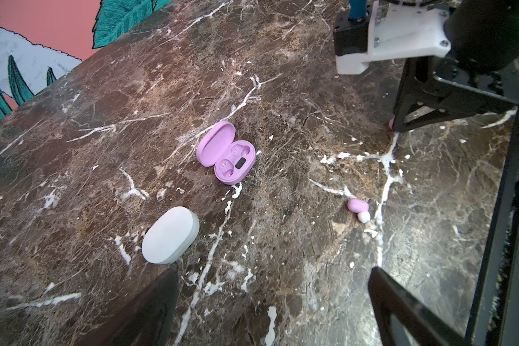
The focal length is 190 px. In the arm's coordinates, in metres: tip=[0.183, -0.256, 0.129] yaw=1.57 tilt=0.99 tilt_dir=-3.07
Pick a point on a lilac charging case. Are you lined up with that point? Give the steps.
Lilac charging case: pixel (231, 155)
Going straight down, the gripper lands at: (282, 282)
Offset right in the picture ≈ -0.058 m
Offset up in the picture ≈ 0.134 m
Picture right, in the arm's axes = (cos(yaw), sin(yaw)) = (cos(1.57), sin(1.57)) = (0.001, 1.000)
Picture up, in the arm's axes = (-sin(yaw), cos(yaw)) = (-1.000, 0.001)
Move = offset right · picture right + offset up · picture up = -0.058 · (0.001, 1.000) + 0.134 · (-1.000, 0.001) = (-0.134, -0.058) m
Target = tip + move = (0.183, -0.256) + (-0.134, -0.058) = (0.049, -0.314) m
Length of the move = √((-0.134)² + (-0.058)²) = 0.146 m
Lined up (within 0.02 m)? 0.146 ≥ 0.02, so no
